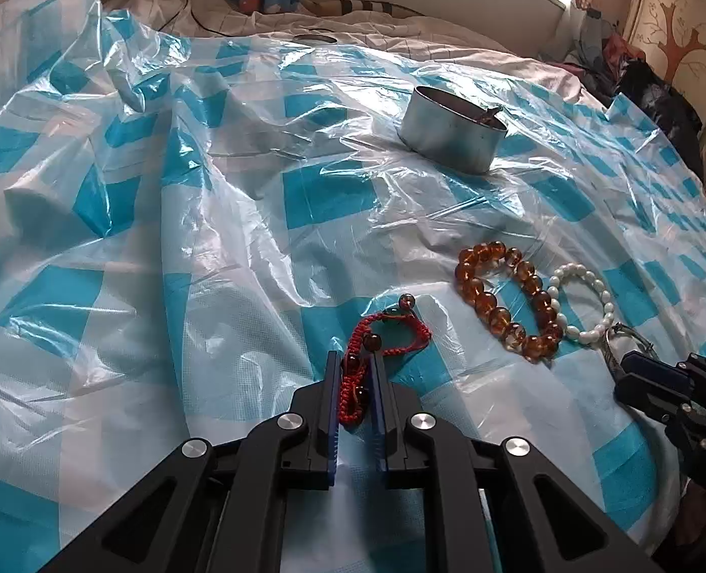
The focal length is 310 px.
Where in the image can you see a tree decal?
(677, 40)

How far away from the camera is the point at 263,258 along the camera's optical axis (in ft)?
0.489

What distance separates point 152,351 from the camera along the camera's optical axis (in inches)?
4.08

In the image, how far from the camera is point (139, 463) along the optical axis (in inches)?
2.95

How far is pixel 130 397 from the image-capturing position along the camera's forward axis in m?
0.089

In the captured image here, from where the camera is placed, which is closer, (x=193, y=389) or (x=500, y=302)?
(x=193, y=389)

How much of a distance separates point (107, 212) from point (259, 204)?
110mm

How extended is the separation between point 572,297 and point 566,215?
0.326ft

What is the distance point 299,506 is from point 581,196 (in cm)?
31.8

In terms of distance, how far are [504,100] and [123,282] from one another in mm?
591

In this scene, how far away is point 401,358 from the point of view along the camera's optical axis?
12.0 cm

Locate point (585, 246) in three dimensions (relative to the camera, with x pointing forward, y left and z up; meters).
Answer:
(0.200, -0.189, 0.032)

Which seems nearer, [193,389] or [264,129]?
[193,389]

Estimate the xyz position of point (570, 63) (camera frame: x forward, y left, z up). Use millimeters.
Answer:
(820, -940, 954)

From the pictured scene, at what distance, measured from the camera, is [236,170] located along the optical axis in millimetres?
189

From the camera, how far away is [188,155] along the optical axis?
152 mm

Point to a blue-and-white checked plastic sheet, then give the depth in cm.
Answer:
(200,217), 13.4 cm

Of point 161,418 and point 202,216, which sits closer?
point 161,418

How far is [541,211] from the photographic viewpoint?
0.696 ft
